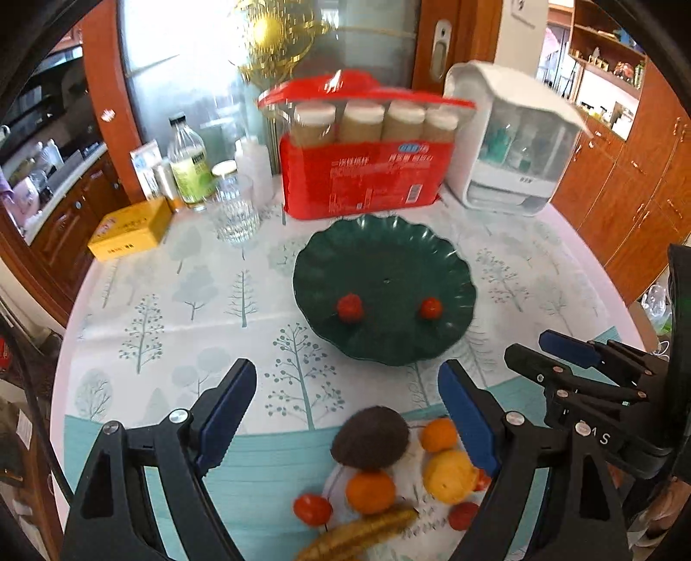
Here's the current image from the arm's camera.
Which of the two, the avocado at (370,437) or the green plate at (384,258), is further from the camera?
A) the avocado B) the green plate
Answer: B) the green plate
Which lies at a shorter distance from the camera: the cherry tomato at (430,309) or the small orange at (437,433)?
A) the cherry tomato B) the small orange
Answer: B) the small orange
between the lemon at (448,477) and the strawberry at (350,307) which is further from camera
A) the lemon B) the strawberry
Answer: B) the strawberry
